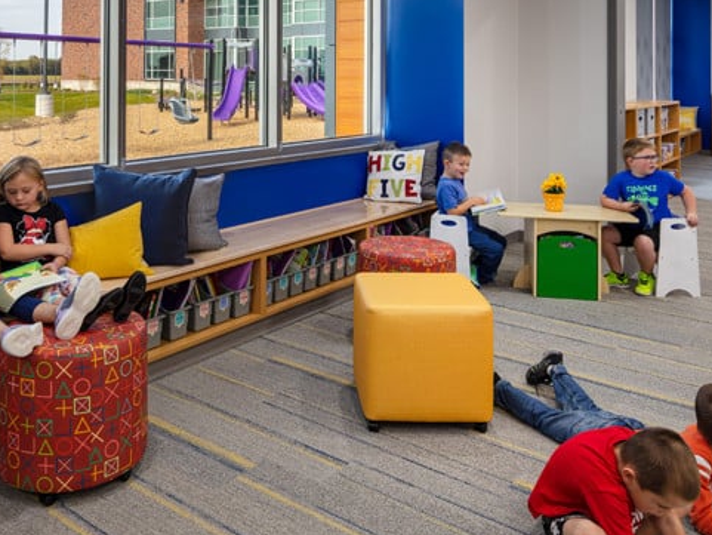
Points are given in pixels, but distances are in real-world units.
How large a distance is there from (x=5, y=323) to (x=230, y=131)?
9.09 ft

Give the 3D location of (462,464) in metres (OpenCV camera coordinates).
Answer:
(0.37, 0.69, 2.85)

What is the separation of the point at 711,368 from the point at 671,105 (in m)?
8.87

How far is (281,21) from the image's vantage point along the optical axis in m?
5.20

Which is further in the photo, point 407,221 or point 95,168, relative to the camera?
point 407,221

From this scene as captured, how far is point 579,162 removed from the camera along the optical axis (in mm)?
6577

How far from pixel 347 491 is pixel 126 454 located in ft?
2.40

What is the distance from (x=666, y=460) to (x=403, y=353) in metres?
1.25

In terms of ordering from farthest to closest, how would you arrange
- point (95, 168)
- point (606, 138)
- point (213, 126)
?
1. point (606, 138)
2. point (213, 126)
3. point (95, 168)

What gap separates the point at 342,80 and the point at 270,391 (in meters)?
3.37

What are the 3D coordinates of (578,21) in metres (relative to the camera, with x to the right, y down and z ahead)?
(1.72, -1.91, 6.45)

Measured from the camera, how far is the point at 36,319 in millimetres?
2727

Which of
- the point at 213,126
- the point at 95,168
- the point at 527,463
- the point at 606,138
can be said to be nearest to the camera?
the point at 527,463

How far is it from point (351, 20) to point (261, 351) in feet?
10.3

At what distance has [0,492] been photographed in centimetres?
256

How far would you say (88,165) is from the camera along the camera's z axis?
12.9 feet

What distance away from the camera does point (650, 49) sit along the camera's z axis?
1283 cm

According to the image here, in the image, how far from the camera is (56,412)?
2.43 m

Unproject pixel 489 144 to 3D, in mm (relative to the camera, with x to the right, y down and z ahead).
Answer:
(1061, -991, 6627)

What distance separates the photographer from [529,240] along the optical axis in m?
5.29

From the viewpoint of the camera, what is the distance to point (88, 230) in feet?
11.1

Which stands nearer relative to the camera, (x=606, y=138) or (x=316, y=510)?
(x=316, y=510)

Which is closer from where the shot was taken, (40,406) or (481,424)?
(40,406)
